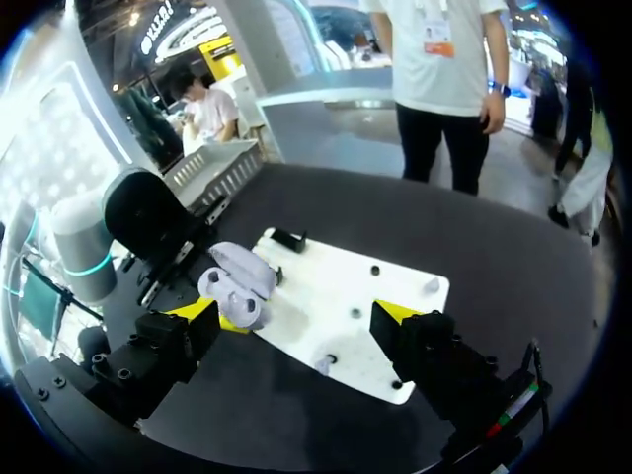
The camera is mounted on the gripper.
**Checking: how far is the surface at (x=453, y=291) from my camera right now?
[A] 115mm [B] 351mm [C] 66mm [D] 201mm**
[D] 201mm

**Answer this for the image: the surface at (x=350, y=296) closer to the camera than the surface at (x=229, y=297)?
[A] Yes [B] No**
[B] No

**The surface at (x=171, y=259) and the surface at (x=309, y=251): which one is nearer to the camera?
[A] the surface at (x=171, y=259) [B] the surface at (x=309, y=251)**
[A] the surface at (x=171, y=259)

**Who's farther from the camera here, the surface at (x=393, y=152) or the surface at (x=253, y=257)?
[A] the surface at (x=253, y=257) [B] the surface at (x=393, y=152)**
[B] the surface at (x=393, y=152)

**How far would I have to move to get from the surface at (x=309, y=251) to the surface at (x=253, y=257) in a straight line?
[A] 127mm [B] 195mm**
[B] 195mm

